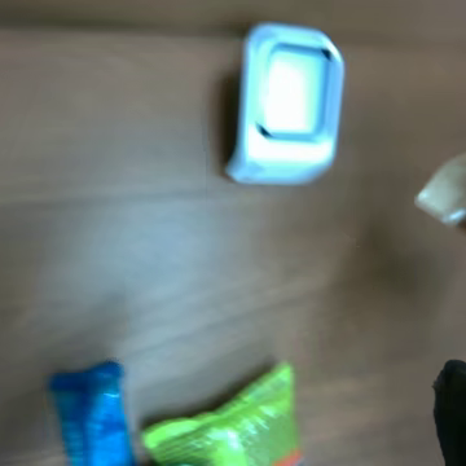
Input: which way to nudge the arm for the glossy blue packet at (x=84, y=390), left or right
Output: left
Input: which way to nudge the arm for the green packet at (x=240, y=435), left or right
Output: right
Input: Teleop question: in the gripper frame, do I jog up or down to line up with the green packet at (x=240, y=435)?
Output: down
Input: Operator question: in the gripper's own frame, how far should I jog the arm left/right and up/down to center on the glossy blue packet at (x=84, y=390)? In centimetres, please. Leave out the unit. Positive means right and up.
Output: -10.3, -19.4
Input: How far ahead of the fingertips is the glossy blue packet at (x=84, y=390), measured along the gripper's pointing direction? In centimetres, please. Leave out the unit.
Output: 18.1
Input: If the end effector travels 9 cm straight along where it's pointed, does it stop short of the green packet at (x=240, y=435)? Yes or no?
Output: yes
